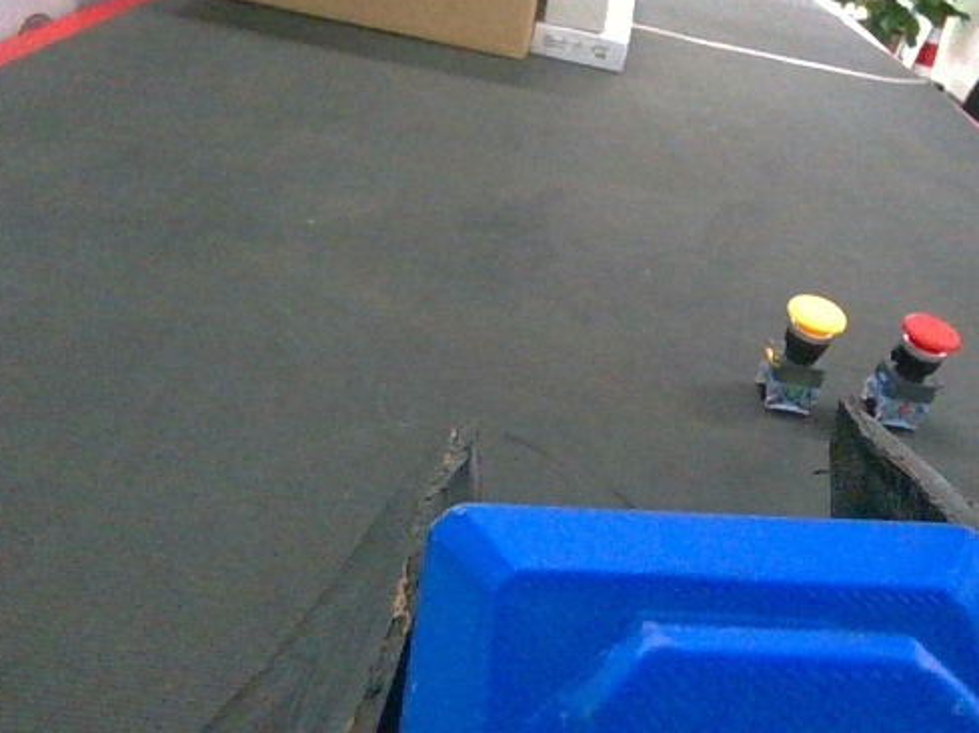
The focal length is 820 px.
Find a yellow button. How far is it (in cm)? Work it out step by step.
Position in the image: (813, 313)
Edge pixels: (789, 303), (842, 329)
Span in the image = sqrt((842 - 789)**2 + (329 - 303)**2) = 59 px
Real span ~ 3.8 cm
Depth = focal length * real span / span in the image = 820 * 3.8 / 59 = 52.8 cm
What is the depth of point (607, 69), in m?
1.194
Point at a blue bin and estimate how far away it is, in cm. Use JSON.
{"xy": [595, 621], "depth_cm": 5.9}
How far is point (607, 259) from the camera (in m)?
0.702
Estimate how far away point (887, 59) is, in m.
1.671
